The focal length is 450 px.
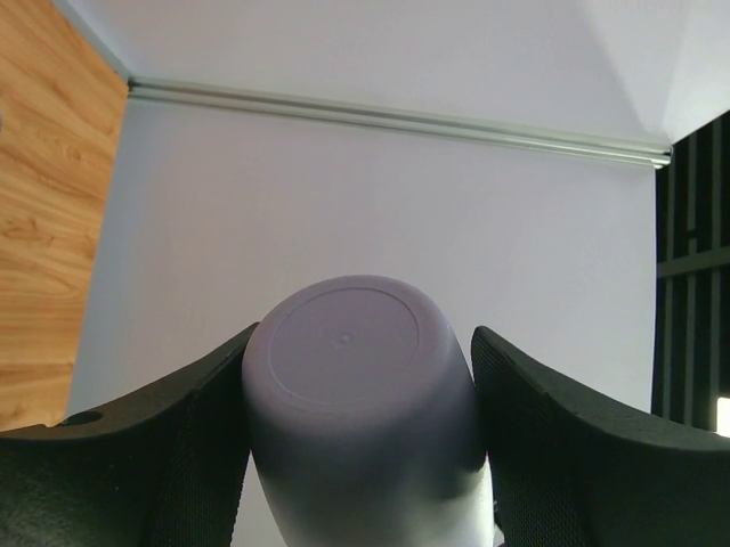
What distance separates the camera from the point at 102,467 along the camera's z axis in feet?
0.156

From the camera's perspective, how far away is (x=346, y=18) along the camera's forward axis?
1.819 ft

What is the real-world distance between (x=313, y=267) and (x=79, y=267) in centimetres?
34.4

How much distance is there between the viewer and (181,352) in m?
0.721

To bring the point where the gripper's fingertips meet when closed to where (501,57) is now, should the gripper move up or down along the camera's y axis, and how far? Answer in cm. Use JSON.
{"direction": "up", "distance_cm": 31.7}

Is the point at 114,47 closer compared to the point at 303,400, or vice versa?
the point at 303,400

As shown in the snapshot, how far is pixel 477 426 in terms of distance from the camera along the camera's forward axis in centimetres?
10.5

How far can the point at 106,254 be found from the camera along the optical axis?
0.732 m

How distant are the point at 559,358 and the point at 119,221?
30.29 inches

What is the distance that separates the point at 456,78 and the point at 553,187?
261mm

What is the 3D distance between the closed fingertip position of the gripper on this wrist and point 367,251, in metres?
0.609

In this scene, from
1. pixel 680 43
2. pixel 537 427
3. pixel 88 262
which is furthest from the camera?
pixel 88 262

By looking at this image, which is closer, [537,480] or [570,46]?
[537,480]

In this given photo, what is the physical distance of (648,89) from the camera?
2.057 feet

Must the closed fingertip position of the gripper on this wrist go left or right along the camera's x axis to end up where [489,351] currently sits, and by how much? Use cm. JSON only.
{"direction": "right", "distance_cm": 3.0}

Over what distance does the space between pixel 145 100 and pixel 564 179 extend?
2.439 feet

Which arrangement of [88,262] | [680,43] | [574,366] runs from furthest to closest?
[574,366] > [88,262] > [680,43]

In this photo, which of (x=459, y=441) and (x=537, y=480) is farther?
(x=459, y=441)

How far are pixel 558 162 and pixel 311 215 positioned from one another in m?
0.439

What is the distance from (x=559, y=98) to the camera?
680mm

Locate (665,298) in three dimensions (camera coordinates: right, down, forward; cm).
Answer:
(126.0, 9.2, 189.5)

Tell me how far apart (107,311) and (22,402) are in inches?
7.65

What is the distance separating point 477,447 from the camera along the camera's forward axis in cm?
10.5

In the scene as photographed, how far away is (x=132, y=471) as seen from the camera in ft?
0.168

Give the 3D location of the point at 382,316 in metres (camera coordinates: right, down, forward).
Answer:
(0.002, 0.009, 0.107)

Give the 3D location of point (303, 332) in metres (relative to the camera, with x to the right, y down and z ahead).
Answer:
(-0.016, 0.013, 0.105)

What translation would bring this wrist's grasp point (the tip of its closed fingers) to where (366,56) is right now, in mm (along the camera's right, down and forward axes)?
(-7, -334, 479)
